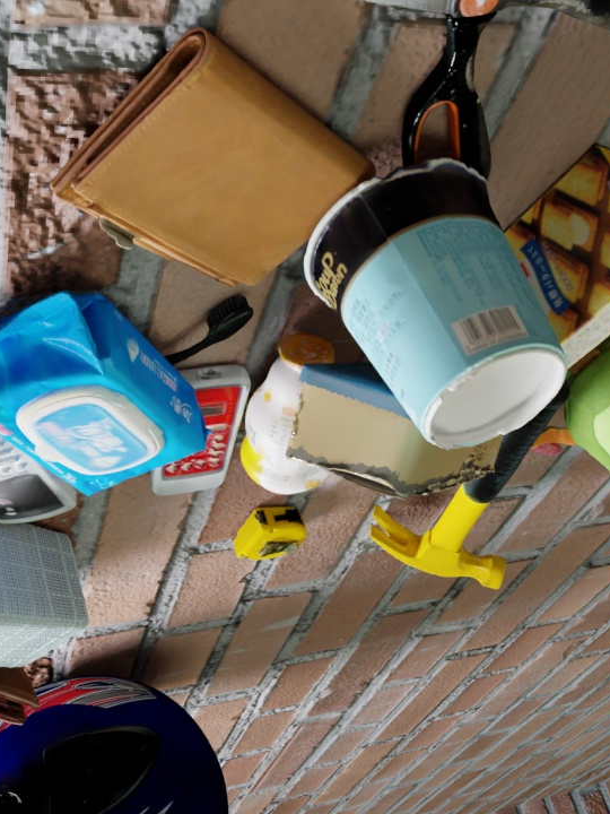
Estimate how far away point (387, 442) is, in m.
0.61
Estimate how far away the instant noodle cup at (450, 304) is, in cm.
53.4
